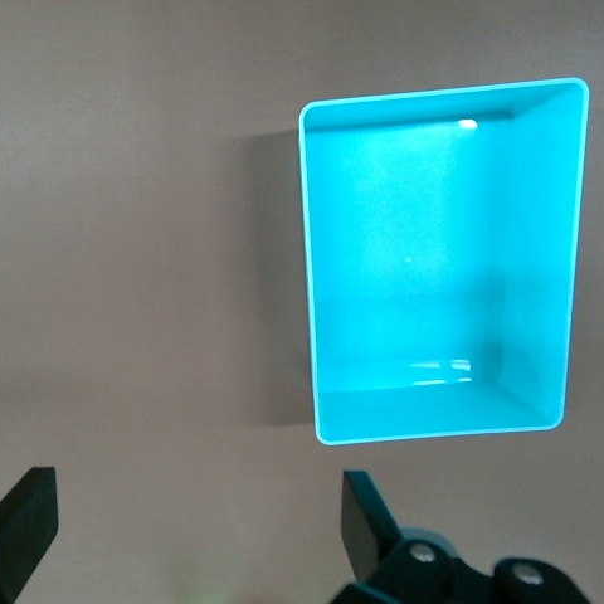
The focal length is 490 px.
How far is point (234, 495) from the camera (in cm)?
61.2
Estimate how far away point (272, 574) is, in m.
0.638
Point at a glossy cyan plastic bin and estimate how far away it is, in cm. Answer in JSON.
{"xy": [441, 194], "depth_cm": 52.0}
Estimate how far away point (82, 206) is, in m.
0.534
